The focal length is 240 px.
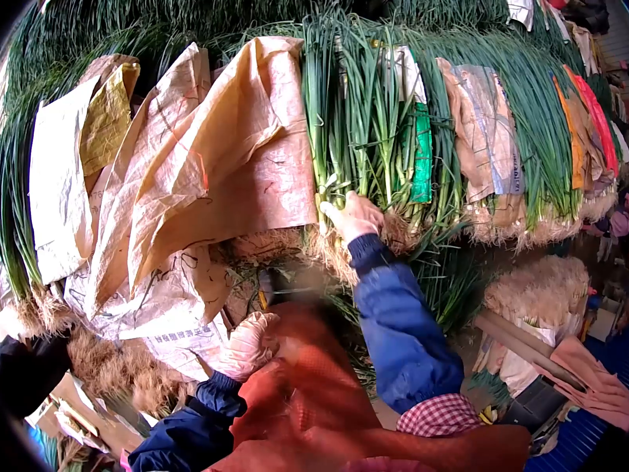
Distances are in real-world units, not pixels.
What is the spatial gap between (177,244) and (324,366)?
447 mm

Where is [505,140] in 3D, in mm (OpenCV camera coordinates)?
(609, -297, 546)

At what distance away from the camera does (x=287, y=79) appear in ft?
1.566

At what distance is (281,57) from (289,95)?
0.358ft

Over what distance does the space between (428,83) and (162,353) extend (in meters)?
1.658

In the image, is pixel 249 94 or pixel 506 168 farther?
pixel 506 168

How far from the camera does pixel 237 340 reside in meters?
0.359

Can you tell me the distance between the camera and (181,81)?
408 millimetres

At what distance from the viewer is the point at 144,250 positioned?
0.302 m

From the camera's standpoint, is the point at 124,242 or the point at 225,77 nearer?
the point at 124,242

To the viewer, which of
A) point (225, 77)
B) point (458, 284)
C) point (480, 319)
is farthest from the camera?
point (480, 319)

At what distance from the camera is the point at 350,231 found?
0.394m

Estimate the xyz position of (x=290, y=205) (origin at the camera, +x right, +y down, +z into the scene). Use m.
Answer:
(-0.052, -0.068, 0.526)

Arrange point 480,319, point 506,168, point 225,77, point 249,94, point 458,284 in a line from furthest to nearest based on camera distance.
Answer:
point 480,319, point 458,284, point 506,168, point 249,94, point 225,77

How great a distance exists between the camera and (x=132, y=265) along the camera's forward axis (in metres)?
0.288

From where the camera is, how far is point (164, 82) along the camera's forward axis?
382 millimetres

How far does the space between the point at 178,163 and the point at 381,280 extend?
1.306 feet

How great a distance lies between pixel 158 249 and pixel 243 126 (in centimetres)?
31.8

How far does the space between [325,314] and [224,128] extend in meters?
0.765

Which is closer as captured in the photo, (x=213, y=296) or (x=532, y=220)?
(x=213, y=296)

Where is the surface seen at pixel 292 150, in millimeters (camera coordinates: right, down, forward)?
(-50, -188, 511)

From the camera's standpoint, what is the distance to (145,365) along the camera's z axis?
3.230ft

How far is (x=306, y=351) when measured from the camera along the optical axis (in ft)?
1.954
